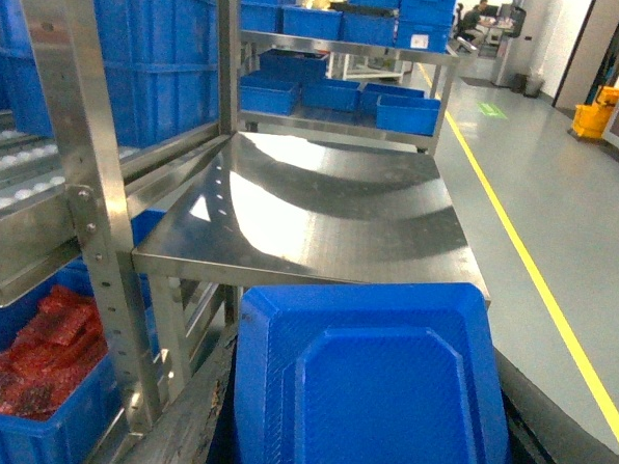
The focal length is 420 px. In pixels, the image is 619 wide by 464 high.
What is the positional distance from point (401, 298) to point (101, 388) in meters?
0.89

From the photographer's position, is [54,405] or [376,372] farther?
[54,405]

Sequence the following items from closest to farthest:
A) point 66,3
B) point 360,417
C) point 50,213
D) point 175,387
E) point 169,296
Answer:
1. point 360,417
2. point 66,3
3. point 50,213
4. point 169,296
5. point 175,387

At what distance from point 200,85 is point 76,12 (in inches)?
25.17

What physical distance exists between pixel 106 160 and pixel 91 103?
73 millimetres

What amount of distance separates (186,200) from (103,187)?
0.839 feet

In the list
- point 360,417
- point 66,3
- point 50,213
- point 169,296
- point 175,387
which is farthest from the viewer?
point 175,387

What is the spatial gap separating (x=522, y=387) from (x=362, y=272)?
0.57 m

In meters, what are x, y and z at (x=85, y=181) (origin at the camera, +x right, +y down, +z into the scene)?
(-0.284, -0.065, 0.538)

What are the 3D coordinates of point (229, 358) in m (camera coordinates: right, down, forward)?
(-0.015, 0.023, 0.075)

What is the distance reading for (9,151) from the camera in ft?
2.97

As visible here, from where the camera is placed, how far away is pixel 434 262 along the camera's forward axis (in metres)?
0.68

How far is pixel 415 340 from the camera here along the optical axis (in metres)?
0.07

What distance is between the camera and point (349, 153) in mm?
1106

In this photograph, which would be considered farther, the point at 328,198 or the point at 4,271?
the point at 328,198

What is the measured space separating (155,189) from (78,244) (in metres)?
0.18

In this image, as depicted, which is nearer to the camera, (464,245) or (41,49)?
(41,49)

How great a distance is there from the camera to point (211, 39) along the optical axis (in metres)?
1.09

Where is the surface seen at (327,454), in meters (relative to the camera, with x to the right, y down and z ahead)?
(0.003, 0.034, 0.063)

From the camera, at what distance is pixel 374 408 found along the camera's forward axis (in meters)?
0.07

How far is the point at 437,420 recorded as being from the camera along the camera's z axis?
0.06 metres

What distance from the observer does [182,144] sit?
92.4 cm

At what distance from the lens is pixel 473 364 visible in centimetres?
6.7
